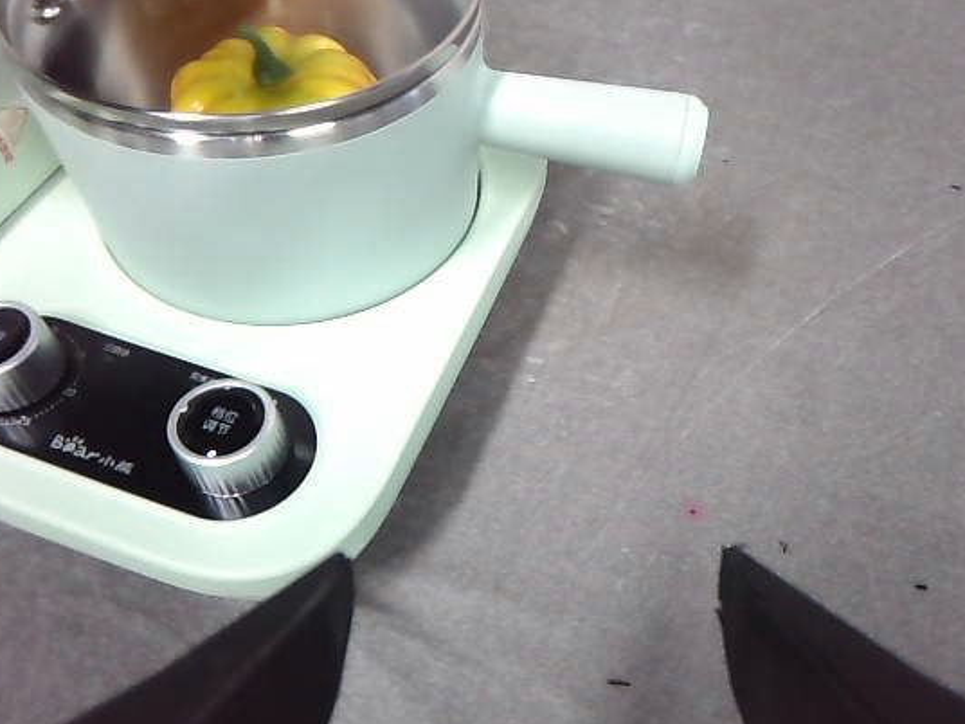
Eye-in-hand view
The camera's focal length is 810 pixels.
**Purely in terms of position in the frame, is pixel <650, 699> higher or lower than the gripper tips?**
Pixel <650, 699> is lower in the frame.

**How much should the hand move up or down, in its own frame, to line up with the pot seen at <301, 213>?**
Go 2.8 centimeters up.

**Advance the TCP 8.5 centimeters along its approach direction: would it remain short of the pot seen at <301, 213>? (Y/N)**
Y

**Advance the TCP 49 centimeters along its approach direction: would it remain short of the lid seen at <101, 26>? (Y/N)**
N

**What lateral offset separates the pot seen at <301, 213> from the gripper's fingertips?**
My estimate is 7.5 centimeters left.

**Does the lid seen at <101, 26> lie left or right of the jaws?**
Left for the lid seen at <101, 26>.

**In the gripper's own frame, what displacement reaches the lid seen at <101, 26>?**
Move 15.6 centimeters left, 8.6 centimeters up and 21.5 centimeters forward.

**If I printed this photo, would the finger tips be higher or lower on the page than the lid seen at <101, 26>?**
The finger tips are lower in the photo.

